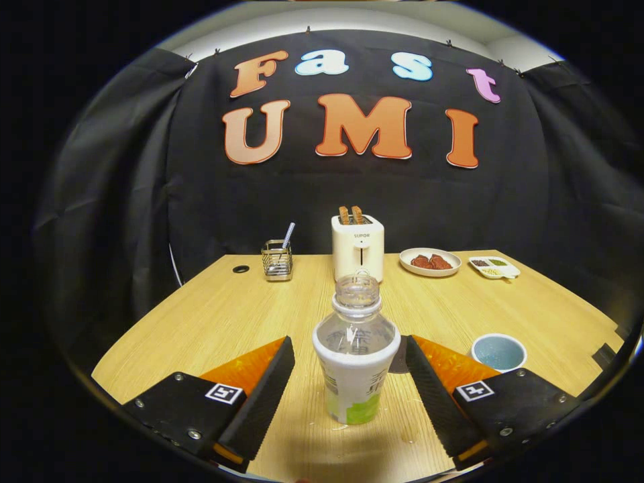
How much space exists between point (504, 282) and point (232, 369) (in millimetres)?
640

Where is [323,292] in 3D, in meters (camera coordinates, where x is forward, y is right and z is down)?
(0.474, 0.001, 0.128)

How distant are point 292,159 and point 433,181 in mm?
514

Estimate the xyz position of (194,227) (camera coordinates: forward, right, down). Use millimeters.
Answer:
(780, -518, -68)

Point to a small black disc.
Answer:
[241, 269]

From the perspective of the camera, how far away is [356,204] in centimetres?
74.2

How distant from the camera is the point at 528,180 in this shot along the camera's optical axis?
0.657 m

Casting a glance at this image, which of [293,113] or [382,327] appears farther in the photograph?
[293,113]

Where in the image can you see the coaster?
(399, 355)

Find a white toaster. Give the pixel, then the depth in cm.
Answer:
(357, 247), 45.0 cm

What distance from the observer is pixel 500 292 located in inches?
15.38

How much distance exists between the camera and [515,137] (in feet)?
1.992

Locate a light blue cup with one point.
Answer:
[498,351]

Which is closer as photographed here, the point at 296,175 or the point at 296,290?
the point at 296,290

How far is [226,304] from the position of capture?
0.427 metres

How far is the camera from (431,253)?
25.90 inches

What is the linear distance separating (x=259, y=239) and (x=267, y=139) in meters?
0.426

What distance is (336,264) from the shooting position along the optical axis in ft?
1.620

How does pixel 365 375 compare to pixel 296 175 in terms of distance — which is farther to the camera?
pixel 296 175

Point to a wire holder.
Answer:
[277,260]

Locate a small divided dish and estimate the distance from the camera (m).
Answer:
[494,267], 0.510 m

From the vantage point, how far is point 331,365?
113mm

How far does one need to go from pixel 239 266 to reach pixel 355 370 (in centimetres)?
57.8
